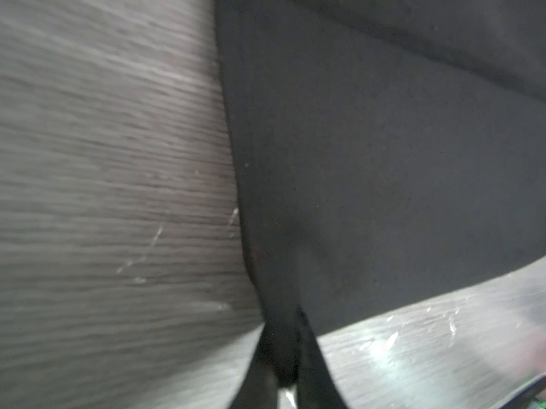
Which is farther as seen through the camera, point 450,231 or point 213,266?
point 450,231

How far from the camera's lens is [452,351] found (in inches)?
7.51

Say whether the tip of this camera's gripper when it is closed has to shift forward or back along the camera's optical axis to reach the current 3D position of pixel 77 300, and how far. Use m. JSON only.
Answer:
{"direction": "back", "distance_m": 0.024}

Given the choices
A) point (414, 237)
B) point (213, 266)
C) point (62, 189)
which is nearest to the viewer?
point (62, 189)

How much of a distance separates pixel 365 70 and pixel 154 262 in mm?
98

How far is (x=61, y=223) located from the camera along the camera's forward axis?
0.07 meters

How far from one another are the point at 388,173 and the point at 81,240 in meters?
0.11

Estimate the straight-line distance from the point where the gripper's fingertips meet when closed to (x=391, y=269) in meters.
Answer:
0.07

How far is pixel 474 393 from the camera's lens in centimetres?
23.2

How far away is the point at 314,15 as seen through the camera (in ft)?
0.23

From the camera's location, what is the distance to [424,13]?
84mm

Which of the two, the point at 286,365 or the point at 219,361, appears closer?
the point at 286,365

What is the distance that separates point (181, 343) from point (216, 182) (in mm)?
58

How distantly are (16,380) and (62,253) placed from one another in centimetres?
3.7

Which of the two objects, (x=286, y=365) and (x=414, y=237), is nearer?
(x=286, y=365)

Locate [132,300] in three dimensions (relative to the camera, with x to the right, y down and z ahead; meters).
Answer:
(-0.045, 0.029, 0.079)

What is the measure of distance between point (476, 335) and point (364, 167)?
225 millimetres

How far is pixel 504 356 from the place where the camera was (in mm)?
251

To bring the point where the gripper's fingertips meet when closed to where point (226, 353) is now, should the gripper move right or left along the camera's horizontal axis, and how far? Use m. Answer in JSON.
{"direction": "left", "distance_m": 0.023}

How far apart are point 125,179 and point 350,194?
0.08 metres

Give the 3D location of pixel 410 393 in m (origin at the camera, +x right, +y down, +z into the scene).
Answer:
(0.105, 0.134, 0.174)

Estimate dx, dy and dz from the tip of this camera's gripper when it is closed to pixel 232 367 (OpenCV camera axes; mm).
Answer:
(-21, 18, 6)

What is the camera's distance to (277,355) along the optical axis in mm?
77

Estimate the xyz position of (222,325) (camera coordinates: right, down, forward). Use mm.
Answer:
(-20, 45, 94)

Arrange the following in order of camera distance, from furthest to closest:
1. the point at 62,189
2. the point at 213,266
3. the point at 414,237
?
the point at 414,237 > the point at 213,266 > the point at 62,189

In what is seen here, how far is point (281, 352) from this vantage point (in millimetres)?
78

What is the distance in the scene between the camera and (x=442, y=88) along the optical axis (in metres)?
0.10
